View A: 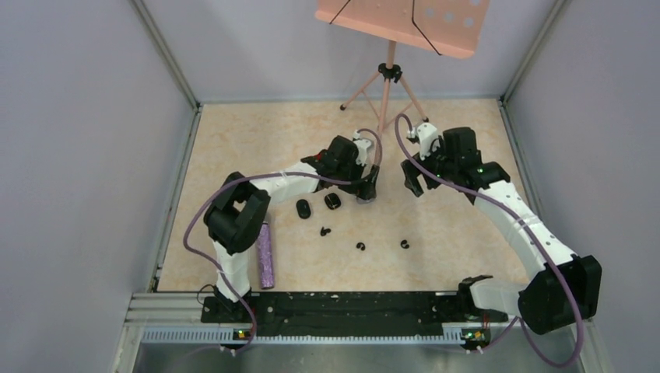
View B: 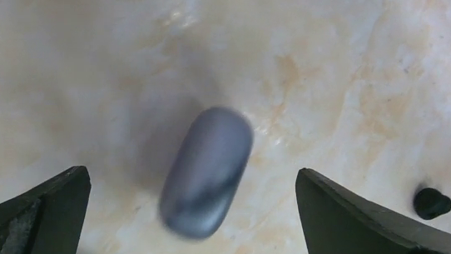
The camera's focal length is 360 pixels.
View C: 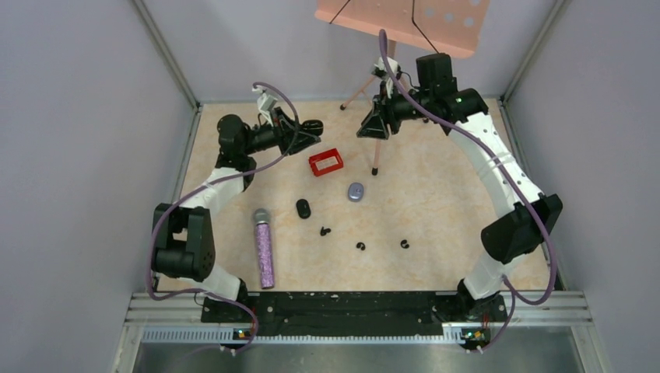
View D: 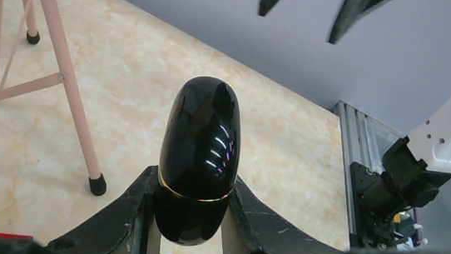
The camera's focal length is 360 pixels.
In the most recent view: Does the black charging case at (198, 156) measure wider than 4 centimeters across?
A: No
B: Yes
A
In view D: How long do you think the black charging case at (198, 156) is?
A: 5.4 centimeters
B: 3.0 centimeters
A
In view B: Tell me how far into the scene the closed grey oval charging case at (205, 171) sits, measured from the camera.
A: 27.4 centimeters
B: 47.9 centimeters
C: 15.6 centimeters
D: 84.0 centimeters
C
